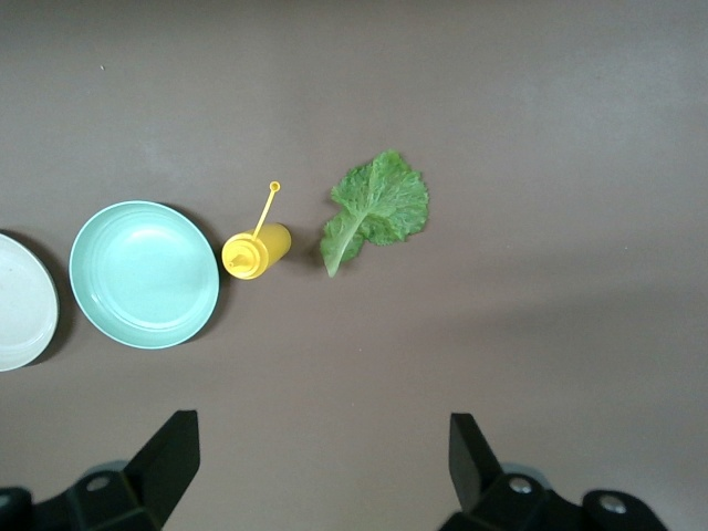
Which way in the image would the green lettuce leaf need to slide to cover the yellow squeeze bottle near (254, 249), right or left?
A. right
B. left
B.
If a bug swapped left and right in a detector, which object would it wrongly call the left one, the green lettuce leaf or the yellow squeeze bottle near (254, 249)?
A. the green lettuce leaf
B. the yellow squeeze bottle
A.
